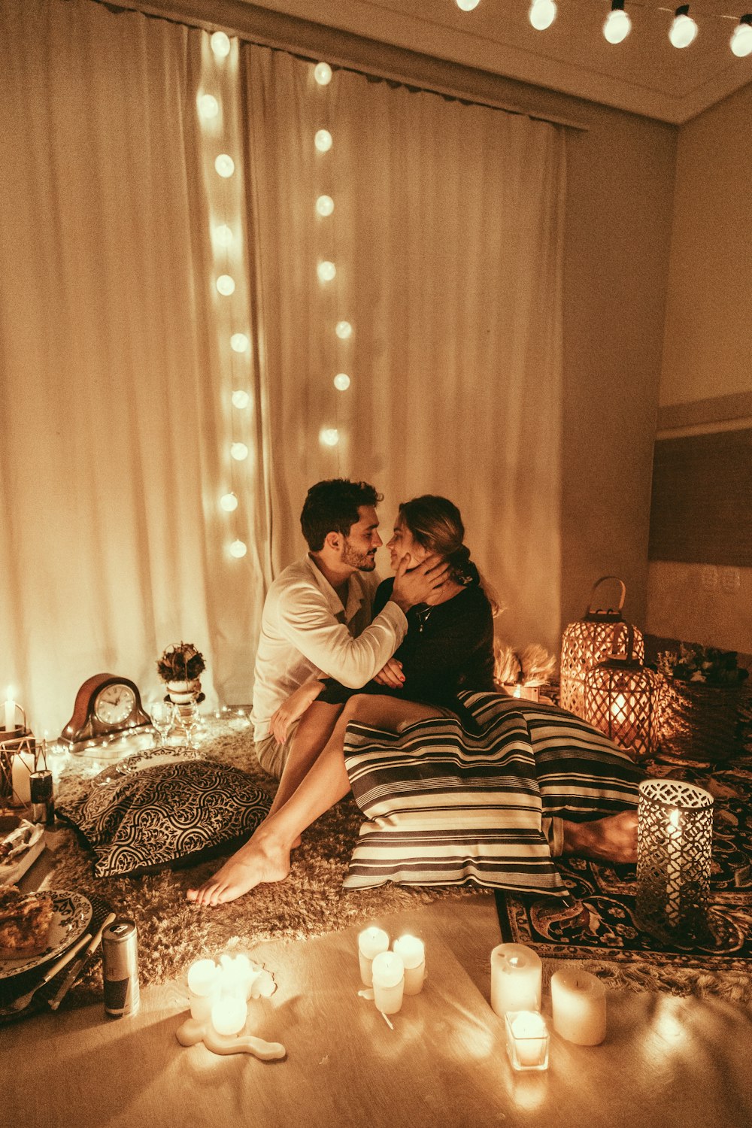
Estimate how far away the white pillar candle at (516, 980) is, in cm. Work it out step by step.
Edge pixels: (503, 943), (503, 1017)
Physical size across the view: about 12.2 cm
Size in pixels = 1017 - 943 = 74 px
Focal length: about 670 px
Distance from the camera = focal length * physical size / size in pixels = 670 * 12.2 / 74 = 110.5 cm
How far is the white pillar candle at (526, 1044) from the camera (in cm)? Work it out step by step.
Edge pixels: (526, 1010), (526, 1070)
Physical size across the view: about 9.2 cm
Size in pixels = 1070 - 1010 = 60 px
Distance from the camera = focal length * physical size / size in pixels = 670 * 9.2 / 60 = 102.7 cm
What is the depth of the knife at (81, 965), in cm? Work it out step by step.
Edge pixels: (113, 912), (50, 1008)
Physical size across the view: about 20.9 cm
Size in pixels = sqrt((113 - 50)^2 + (1008 - 912)^2) = 115 px
Distance from the camera = focal length * physical size / size in pixels = 670 * 20.9 / 115 = 121.8 cm
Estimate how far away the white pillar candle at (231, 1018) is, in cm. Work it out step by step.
Edge pixels: (229, 994), (229, 1036)
Physical size across the view: about 6.7 cm
Size in pixels = 1036 - 994 = 42 px
Distance from the camera = focal length * physical size / size in pixels = 670 * 6.7 / 42 = 106.9 cm
